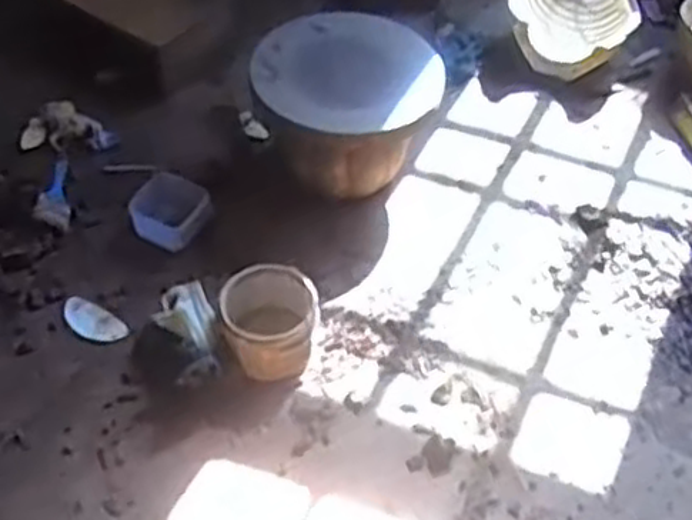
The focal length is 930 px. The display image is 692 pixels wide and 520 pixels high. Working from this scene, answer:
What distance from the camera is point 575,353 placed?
1785mm

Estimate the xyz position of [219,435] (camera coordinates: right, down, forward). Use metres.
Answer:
(-0.221, 0.305, 1.631)

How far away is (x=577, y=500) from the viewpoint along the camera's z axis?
62.14 inches

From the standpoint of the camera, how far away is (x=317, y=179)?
77.96 inches

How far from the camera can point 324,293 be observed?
6.051ft

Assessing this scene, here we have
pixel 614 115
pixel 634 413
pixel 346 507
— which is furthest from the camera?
pixel 614 115

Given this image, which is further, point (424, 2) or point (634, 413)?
point (424, 2)

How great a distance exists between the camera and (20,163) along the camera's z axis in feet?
6.370

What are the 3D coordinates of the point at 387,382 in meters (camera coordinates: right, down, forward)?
(0.076, 0.225, 1.715)

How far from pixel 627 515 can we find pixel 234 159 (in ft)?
3.536

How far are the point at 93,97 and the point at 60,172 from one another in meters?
0.278

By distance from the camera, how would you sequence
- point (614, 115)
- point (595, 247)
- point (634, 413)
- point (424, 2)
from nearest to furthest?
point (634, 413), point (595, 247), point (614, 115), point (424, 2)

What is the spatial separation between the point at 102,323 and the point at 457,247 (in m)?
0.729

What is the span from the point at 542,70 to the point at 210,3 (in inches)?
33.00

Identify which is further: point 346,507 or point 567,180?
point 567,180

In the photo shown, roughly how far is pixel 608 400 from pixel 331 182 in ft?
2.347

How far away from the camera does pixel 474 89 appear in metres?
2.287

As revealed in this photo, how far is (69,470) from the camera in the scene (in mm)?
1590

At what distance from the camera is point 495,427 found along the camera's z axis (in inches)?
65.73

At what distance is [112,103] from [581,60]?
1.134 metres

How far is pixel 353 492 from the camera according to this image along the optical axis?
1.599m

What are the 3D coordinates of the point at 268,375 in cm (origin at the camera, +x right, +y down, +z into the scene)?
(-13.6, 20.4, 165.5)

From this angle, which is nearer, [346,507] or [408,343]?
[346,507]
